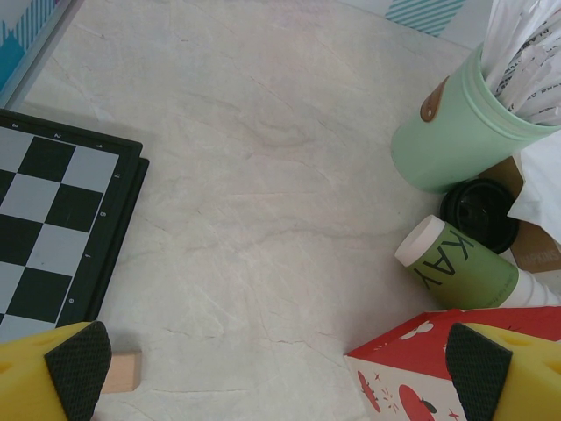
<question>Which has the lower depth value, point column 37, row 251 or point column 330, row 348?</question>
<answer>Point column 37, row 251.</answer>
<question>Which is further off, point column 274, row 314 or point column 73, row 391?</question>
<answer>Point column 274, row 314.</answer>
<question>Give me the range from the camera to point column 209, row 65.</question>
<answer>Approximately 43 cm.</answer>
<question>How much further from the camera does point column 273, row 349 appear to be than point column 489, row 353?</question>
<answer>Approximately 27 cm.</answer>
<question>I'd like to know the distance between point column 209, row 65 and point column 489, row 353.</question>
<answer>Approximately 44 cm.</answer>
